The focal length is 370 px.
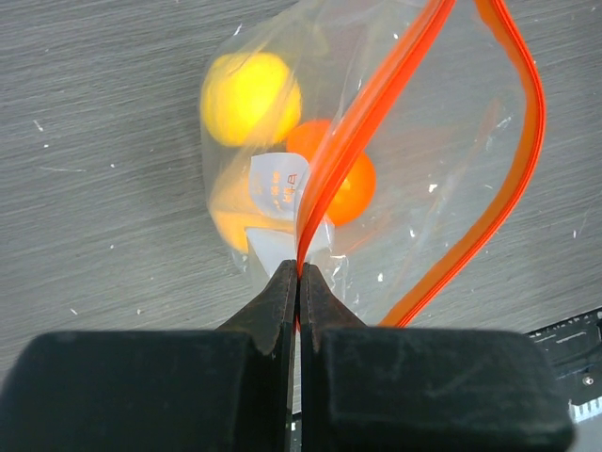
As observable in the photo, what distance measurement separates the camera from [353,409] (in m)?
0.03

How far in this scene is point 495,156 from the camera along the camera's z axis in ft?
1.27

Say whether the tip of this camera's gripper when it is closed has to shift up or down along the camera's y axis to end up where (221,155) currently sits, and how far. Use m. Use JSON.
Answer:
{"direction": "up", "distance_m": 0.082}

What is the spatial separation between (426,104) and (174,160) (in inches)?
9.89

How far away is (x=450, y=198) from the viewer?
383mm

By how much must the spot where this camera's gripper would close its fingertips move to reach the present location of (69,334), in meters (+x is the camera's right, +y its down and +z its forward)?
(-0.020, -0.007, -0.115)

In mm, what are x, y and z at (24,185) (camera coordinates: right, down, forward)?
(-239, -36, 316)

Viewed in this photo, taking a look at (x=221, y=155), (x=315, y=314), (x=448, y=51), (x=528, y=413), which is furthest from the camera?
(x=448, y=51)

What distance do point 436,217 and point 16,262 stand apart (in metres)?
0.40

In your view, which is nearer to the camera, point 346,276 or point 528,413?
point 528,413

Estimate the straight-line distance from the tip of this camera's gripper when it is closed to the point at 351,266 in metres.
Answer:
0.23

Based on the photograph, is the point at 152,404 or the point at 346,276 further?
the point at 346,276

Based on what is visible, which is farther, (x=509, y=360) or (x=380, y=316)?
(x=380, y=316)

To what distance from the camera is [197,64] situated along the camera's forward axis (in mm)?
328

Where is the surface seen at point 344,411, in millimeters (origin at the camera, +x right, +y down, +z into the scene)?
(4, 16, 31)

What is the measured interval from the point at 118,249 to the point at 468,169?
35.5 cm

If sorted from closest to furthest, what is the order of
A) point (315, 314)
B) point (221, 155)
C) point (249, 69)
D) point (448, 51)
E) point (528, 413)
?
1. point (528, 413)
2. point (315, 314)
3. point (249, 69)
4. point (221, 155)
5. point (448, 51)

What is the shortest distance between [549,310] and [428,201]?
0.661 feet

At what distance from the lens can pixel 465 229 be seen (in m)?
0.39

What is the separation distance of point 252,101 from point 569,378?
474 mm

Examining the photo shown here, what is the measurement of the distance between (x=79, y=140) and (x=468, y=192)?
14.89 inches

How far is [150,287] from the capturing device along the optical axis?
1.126 feet

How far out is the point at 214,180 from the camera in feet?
1.11

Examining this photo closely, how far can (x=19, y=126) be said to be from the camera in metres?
0.31

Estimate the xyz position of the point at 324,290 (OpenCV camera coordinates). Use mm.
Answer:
(7, 19, 110)

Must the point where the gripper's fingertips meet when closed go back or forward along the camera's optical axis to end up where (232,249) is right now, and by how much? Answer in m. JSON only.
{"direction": "forward", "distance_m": 0.200}

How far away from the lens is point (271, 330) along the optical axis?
0.263 ft
